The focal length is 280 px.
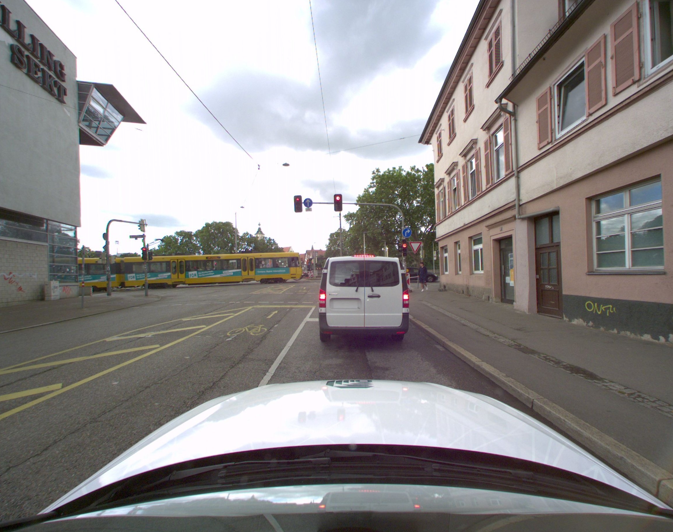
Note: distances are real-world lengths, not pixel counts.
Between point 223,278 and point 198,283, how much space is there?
2742 millimetres

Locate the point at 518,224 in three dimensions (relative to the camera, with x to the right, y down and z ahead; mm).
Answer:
(6118, -1347, 9270)

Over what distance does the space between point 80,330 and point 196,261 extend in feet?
87.5

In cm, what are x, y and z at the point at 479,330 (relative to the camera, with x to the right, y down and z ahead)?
(352, 157, 677)

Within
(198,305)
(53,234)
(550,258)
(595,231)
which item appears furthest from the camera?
(53,234)

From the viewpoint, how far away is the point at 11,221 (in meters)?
15.3

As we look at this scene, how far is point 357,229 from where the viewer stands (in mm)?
44420

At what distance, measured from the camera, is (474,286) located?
13159 mm

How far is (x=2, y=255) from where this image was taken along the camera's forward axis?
578 inches

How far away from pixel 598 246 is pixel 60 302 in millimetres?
23649

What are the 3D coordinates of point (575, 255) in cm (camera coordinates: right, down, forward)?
(610, -25, 697)

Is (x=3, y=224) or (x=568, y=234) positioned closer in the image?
(x=568, y=234)

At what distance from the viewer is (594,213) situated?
6.63 metres

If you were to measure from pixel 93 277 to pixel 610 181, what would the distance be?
38.5 m

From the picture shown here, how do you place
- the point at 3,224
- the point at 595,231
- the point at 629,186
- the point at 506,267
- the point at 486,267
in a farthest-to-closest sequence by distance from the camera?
the point at 3,224 > the point at 486,267 > the point at 506,267 > the point at 595,231 > the point at 629,186

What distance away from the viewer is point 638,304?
5423 mm

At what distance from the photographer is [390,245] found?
56.2 m

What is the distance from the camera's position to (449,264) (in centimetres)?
1689

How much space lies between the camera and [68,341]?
22.3ft

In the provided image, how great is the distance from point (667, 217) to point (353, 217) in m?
40.7

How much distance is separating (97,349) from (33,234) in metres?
17.1

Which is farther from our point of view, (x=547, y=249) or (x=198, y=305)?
(x=198, y=305)
